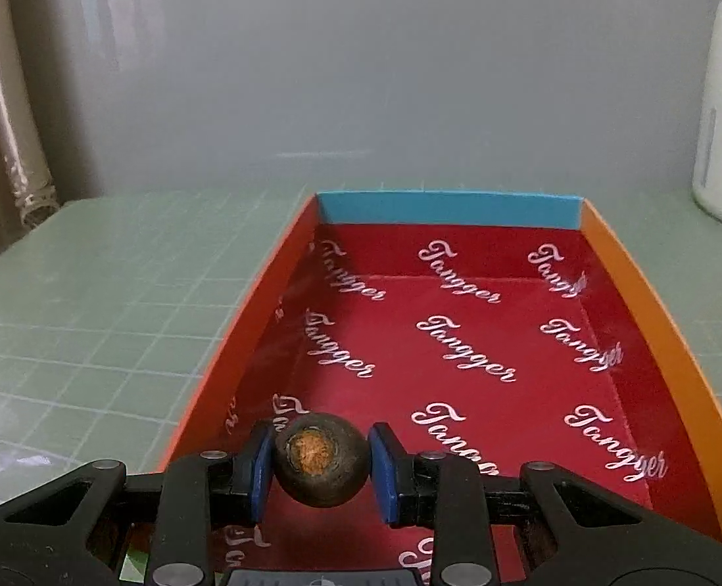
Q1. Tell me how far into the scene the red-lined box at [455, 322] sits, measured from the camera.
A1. 25.4 cm

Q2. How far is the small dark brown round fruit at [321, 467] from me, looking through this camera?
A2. 12.0 cm

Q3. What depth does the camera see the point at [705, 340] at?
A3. 23.0 cm

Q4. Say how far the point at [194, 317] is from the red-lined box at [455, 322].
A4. 14.8 cm

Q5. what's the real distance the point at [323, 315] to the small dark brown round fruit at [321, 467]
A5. 15.1 cm

